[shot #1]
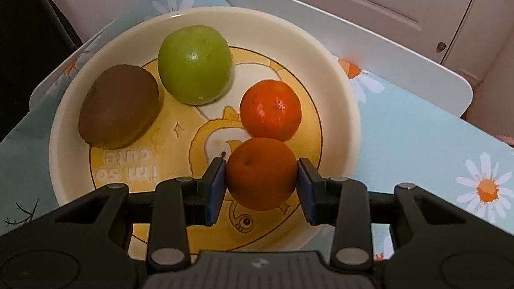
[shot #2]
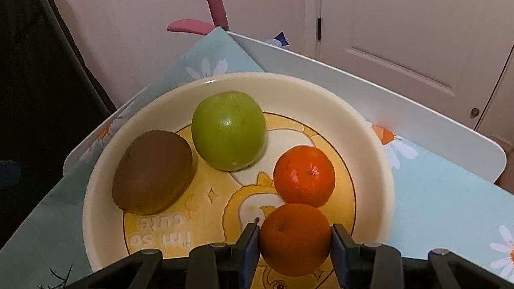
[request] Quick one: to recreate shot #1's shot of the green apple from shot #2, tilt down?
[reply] Yes.
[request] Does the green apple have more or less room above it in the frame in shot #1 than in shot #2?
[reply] Less.
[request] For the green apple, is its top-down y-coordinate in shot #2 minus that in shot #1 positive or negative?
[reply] Positive.
